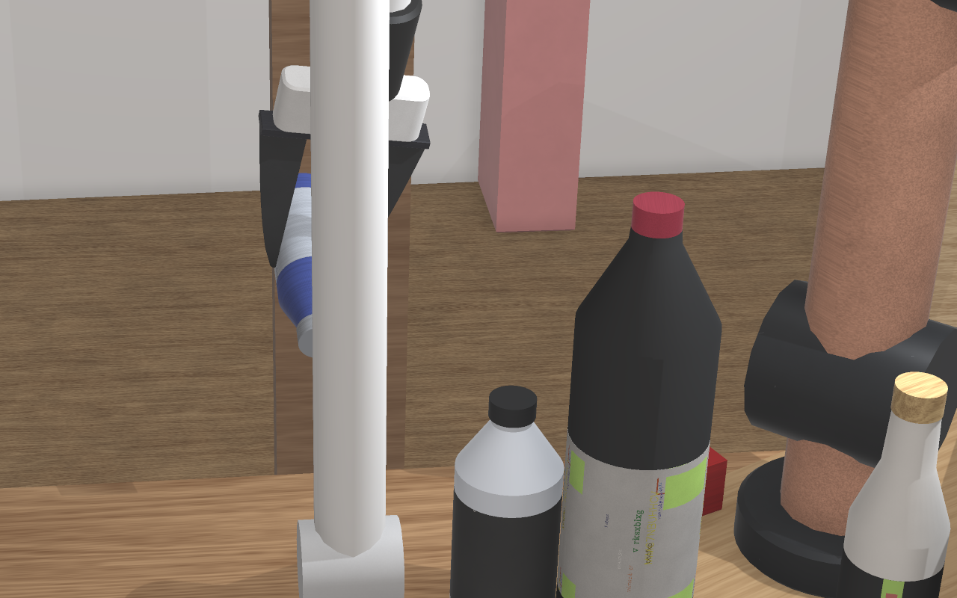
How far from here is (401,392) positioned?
2.76 m

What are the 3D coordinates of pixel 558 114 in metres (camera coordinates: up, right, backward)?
(0.346, 0.151, -3.761)

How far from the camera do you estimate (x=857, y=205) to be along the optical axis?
1.25 meters

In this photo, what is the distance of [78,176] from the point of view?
12.832 ft

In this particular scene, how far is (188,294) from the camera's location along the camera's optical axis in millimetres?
3593

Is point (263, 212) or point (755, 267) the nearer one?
point (263, 212)

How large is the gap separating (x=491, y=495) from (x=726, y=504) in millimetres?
268

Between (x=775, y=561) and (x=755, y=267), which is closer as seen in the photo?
(x=775, y=561)

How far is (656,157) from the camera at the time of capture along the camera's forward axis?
4.12 meters

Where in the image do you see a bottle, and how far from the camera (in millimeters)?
(507,505), 1243 millimeters

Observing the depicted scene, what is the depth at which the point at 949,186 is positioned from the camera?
49.56 inches

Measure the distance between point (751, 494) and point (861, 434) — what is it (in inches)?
4.90

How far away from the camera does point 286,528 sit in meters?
1.40

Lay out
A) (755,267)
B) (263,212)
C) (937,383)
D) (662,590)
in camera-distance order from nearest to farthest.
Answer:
1. (937,383)
2. (662,590)
3. (263,212)
4. (755,267)

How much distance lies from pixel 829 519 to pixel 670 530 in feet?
0.58

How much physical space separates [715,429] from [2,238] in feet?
4.65

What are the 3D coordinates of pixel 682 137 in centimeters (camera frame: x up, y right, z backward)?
(33.2, 41.8, -410.5)

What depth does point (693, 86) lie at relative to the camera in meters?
4.05
